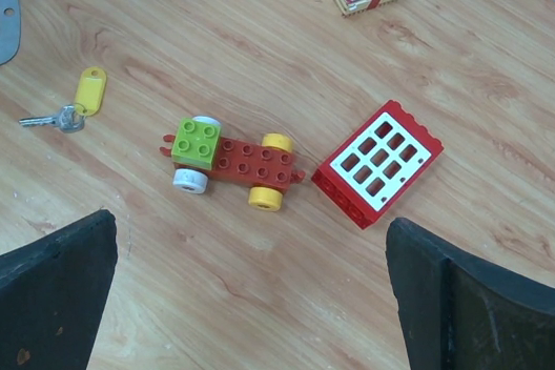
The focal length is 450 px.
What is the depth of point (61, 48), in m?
0.41
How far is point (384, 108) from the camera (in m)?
0.39
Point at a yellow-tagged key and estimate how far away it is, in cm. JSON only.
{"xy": [91, 83], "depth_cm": 40.3}
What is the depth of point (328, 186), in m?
0.38
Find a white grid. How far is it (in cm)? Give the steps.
Pixel: (376, 201)
Edges: (357, 138), (404, 183)
Size in pixels = sqrt((404 - 357)^2 + (183 - 138)^2) = 65 px
Physical size ≈ 5.4 cm
Depth = focal length * physical size / size in pixels = 450 * 5.4 / 65 = 37.4 cm
